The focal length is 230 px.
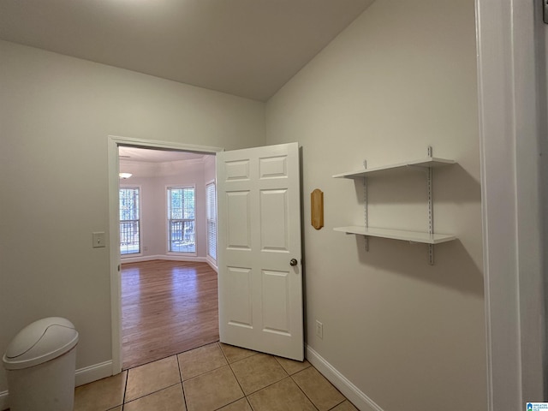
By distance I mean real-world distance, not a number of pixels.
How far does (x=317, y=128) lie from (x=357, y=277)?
1.26 meters

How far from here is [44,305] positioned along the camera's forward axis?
1.84 m

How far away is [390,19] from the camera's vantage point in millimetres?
1388

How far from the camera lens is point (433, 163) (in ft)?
3.52

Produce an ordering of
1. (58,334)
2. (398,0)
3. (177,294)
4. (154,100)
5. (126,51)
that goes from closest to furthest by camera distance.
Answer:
1. (398,0)
2. (58,334)
3. (126,51)
4. (154,100)
5. (177,294)

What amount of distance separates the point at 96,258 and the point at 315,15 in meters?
2.55

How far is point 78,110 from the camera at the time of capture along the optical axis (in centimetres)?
196

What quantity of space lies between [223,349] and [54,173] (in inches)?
86.5

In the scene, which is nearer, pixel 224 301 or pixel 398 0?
pixel 398 0

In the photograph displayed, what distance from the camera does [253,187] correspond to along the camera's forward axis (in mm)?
2342

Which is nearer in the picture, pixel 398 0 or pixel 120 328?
pixel 398 0

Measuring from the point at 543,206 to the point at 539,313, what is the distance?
187mm

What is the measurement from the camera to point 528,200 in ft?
1.37

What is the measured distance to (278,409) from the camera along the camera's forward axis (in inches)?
64.6

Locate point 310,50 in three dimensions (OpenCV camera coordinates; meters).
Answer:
(0.30, -1.29, 1.95)

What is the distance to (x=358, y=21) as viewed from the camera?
5.24ft

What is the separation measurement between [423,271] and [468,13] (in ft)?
4.02

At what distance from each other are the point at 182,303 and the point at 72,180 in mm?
2425

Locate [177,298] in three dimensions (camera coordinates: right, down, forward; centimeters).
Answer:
(-158, 153, 384)

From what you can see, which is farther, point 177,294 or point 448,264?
point 177,294

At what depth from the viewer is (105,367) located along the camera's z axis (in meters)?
2.01

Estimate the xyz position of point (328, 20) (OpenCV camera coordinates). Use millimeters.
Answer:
(380, -1288, 1628)

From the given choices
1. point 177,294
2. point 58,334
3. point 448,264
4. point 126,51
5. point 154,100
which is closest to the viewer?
point 448,264
